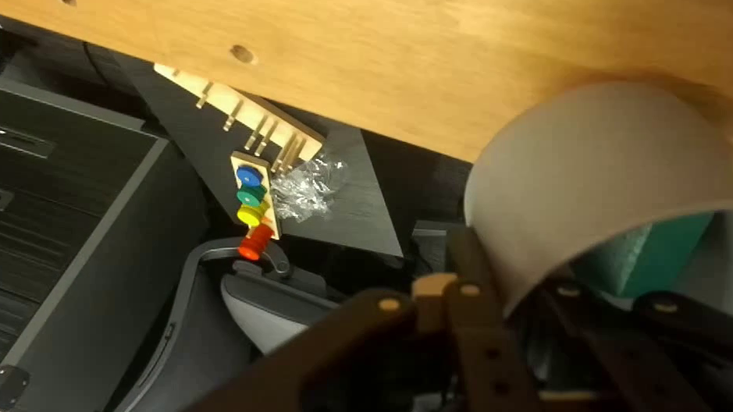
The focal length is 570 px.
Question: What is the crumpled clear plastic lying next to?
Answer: The crumpled clear plastic is lying next to the wooden toy pieces on the dark gray surface.

Question: how far away is the spot located at (x=596, y=158) from the camera in this shot
[cm]
Answer: Approximately 14.1 cm

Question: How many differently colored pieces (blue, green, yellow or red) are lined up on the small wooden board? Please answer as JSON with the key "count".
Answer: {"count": 4}

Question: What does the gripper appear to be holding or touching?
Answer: The gripper appears to be holding a pale gray, curved object that resembles a cup.

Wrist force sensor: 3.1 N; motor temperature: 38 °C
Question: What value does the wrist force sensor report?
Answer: The wrist force sensor reports 3.1 N.

Question: How far is the point at (x=432, y=72) from me, looking through this camera? [cm]
Answer: Approximately 20.5 cm

